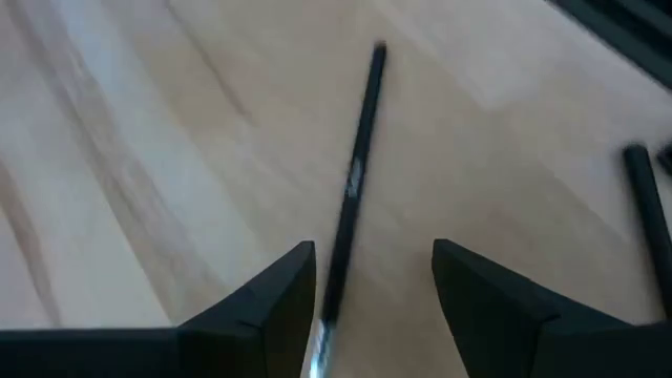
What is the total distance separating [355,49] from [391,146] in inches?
1.73

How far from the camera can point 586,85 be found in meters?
0.113

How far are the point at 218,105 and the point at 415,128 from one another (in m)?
0.083

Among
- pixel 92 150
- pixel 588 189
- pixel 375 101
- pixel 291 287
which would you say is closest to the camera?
pixel 291 287

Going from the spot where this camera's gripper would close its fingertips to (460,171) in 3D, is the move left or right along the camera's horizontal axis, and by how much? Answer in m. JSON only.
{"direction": "right", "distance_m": 0.031}

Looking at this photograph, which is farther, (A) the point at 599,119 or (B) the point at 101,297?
(B) the point at 101,297

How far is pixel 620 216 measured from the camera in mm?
103

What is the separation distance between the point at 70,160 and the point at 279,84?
0.347ft

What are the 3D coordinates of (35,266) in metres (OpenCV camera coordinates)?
(-0.133, 0.032, 0.148)

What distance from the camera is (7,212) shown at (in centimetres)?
15.8

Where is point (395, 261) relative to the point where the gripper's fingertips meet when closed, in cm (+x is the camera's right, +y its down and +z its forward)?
(0.9, 0.4, 0.5)

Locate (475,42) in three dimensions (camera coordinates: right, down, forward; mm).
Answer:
(51, -56, 125)

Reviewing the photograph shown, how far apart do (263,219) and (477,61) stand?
0.098 meters

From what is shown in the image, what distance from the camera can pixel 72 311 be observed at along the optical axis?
0.138 m

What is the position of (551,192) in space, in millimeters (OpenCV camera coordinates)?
(68, 0, 108)

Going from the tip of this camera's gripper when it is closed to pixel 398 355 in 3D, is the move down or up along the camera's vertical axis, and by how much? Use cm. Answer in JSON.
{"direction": "down", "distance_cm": 3.3}

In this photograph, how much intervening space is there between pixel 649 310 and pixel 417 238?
2.65 inches

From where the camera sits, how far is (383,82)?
13.0cm

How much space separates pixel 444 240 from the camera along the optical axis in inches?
4.13

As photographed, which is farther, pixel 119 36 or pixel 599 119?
pixel 119 36

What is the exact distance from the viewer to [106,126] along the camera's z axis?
15.6 centimetres

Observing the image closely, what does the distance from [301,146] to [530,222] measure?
0.084 meters

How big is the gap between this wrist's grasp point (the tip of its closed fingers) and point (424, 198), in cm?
2.7

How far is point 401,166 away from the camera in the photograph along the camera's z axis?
0.121 metres

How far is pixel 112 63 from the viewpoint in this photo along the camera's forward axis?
164mm

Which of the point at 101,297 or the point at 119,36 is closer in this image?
the point at 101,297

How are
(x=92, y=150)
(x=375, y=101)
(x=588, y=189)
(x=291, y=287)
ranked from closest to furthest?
(x=291, y=287)
(x=588, y=189)
(x=375, y=101)
(x=92, y=150)
